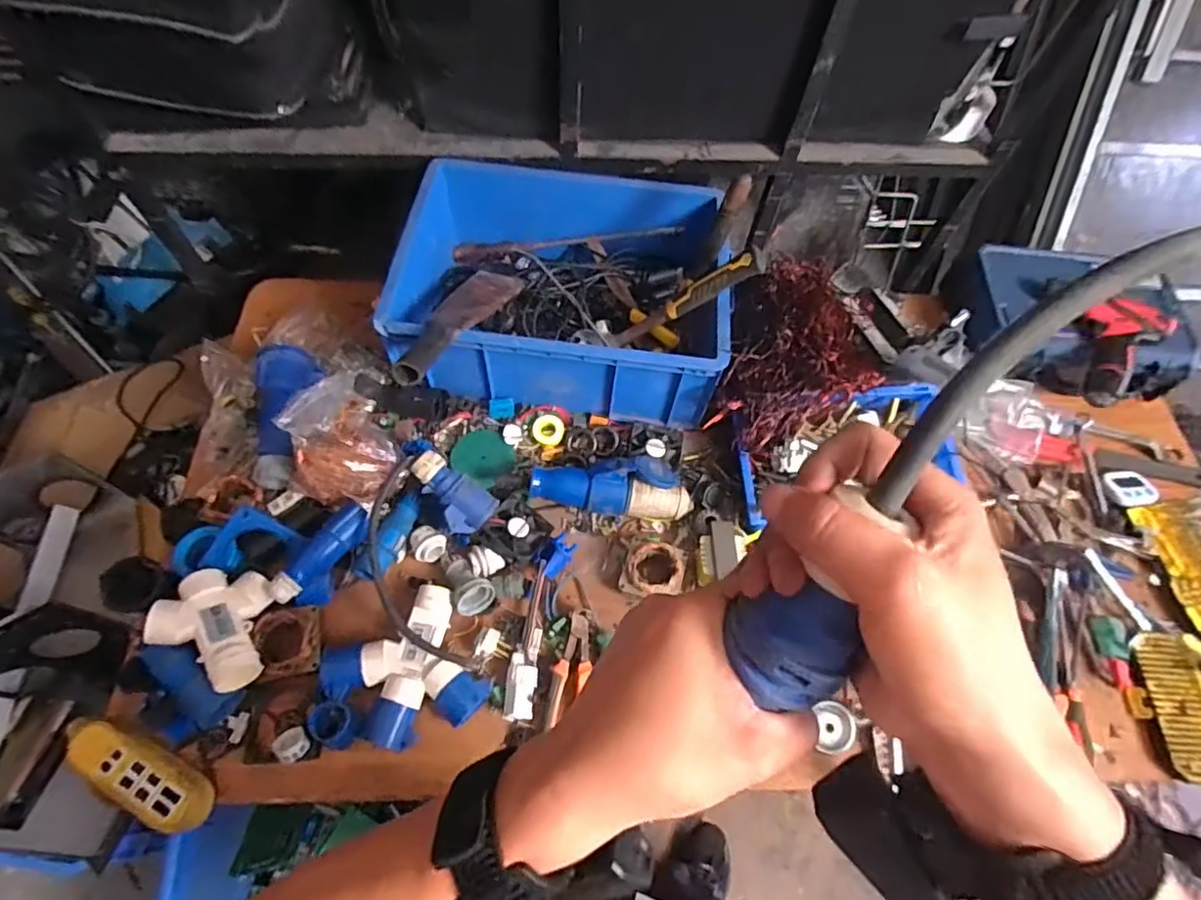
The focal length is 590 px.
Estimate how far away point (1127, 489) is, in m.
0.930
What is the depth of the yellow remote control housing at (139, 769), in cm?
67.4
